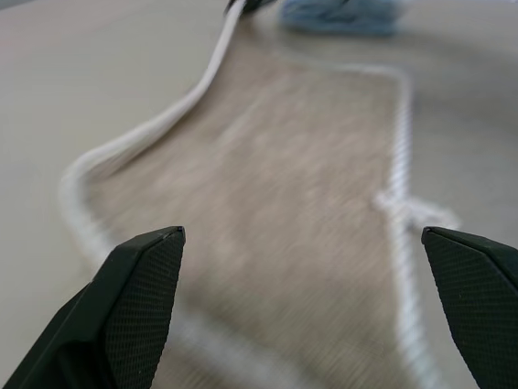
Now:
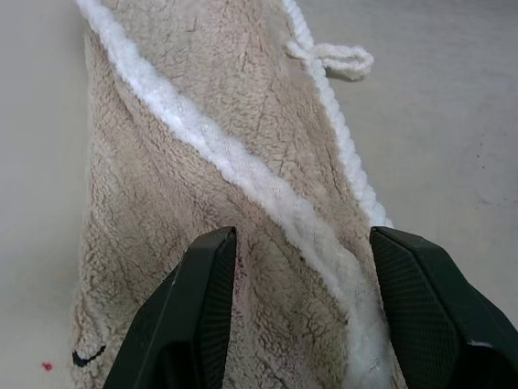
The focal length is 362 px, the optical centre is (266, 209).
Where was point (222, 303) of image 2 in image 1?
on the gripper
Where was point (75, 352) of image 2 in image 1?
out of view
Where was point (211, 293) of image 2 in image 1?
on the gripper
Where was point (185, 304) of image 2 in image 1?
on the gripper
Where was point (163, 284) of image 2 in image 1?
on the gripper
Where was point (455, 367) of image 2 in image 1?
on the gripper
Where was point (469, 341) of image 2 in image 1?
on the gripper
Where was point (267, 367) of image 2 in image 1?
out of view
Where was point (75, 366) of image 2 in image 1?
out of view
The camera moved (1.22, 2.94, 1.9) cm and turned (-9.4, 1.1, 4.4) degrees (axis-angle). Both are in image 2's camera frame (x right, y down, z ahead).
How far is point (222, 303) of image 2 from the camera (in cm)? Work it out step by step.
Same point in image 1: it moves with the camera, so can't triangulate
Estimated depth ≈ 7.6 cm
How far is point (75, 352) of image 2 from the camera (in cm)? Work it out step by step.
Same point in image 1: out of view, so can't triangulate
Estimated depth ≈ 8.9 cm
